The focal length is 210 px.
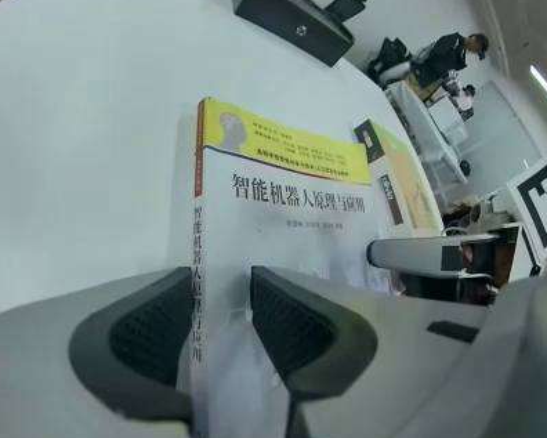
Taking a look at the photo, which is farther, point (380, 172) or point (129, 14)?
point (380, 172)

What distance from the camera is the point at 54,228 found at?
2.94 inches

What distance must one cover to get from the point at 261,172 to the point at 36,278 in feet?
0.475

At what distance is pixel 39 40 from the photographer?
0.061 meters

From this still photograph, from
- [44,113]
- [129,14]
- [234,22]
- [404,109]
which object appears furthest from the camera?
[404,109]

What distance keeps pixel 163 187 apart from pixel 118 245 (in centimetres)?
4.6

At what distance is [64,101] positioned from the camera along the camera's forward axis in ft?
0.264

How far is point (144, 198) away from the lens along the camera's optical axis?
0.363ft

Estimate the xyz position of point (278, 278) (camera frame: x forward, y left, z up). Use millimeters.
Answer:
(95, -3, -26)

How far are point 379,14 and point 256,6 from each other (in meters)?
3.758

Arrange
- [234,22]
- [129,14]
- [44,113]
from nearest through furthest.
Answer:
[44,113] < [129,14] < [234,22]

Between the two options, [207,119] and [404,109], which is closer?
[207,119]

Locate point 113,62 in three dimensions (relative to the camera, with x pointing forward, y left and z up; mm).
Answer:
(107, 129, 127)

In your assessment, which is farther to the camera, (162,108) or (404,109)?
(404,109)

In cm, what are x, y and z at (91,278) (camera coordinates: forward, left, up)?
(8.5, 9.1, -3.7)

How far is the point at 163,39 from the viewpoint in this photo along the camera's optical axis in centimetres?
14.4

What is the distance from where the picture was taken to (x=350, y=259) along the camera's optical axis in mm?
204

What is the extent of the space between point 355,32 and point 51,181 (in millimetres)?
4037

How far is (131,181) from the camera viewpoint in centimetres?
10.7

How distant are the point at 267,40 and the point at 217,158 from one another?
0.973ft

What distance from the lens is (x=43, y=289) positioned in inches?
2.66

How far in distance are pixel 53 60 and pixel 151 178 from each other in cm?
13.9

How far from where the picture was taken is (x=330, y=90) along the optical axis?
33.1 cm
